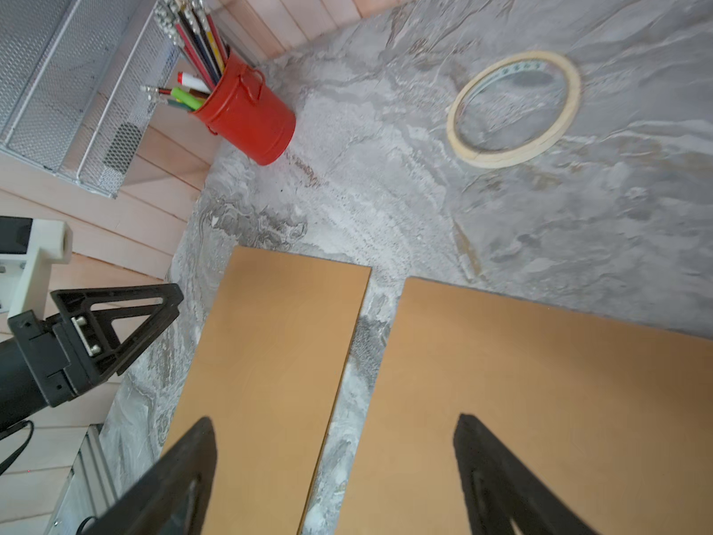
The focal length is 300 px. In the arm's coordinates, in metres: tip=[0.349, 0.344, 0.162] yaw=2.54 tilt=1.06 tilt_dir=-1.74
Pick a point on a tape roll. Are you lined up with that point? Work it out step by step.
Tape roll: pixel (530, 60)
Spot straight below the gripper: (467, 428)
Error right in the picture ≈ 0.098 m
Error up in the picture ≈ 0.257 m
Picture right, in the arm's axes = (cos(yaw), sin(yaw)) = (cos(2.54), sin(2.54)) = (-0.824, 0.566)
Picture up, in the arm's axes = (-sin(yaw), cos(yaw)) = (-0.566, -0.824)
Move = error right × picture right + error up × picture up = 0.098 × (-0.824, 0.566) + 0.257 × (-0.566, -0.824) = (-0.226, -0.156) m
Goal = tip + move = (0.349, 0.344) + (-0.226, -0.156) = (0.123, 0.188) m
Distance to move = √((-0.226)² + (-0.156)²) = 0.275 m
Lined up (within 0.02 m)? 0.275 ≥ 0.02, so no
